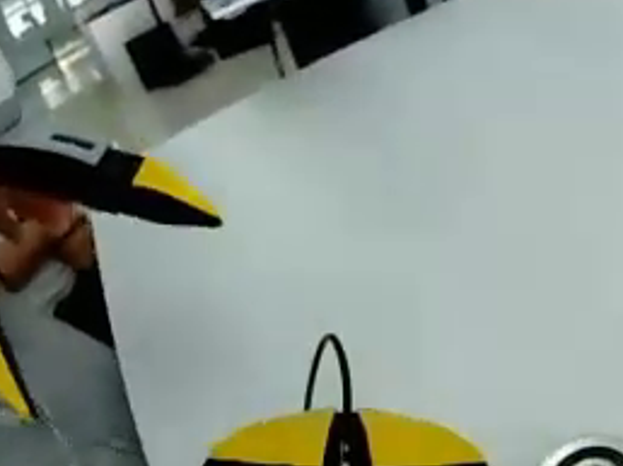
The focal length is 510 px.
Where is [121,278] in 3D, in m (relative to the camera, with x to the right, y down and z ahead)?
(-0.142, 0.037, 0.365)

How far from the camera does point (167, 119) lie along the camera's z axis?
124.47 inches

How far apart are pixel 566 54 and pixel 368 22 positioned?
1.939 meters

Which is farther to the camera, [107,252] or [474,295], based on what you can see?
[107,252]

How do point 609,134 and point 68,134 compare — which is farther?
point 609,134

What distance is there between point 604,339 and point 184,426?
202mm

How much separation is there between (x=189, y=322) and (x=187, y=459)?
9.7 centimetres

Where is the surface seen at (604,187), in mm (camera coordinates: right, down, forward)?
(173, -23, 267)

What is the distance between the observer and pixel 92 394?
0.271 meters

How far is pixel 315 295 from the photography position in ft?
0.941

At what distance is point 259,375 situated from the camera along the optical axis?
0.253 m

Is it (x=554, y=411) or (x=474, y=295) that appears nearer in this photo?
(x=554, y=411)

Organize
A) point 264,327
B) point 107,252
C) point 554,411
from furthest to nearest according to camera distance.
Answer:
point 107,252 → point 264,327 → point 554,411

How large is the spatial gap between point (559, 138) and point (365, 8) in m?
2.153

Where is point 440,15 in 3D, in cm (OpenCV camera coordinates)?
(17.1, -28.6, 61.8)

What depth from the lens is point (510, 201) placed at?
29.0 centimetres

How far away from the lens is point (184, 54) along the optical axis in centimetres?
370.3

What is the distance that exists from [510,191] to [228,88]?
3169 millimetres

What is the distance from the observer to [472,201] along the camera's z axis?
0.304 m

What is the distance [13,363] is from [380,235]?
215 mm

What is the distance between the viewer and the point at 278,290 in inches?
11.80

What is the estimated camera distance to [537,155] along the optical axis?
0.314m

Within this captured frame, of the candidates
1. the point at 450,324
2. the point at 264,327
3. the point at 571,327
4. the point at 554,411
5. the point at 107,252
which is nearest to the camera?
the point at 554,411
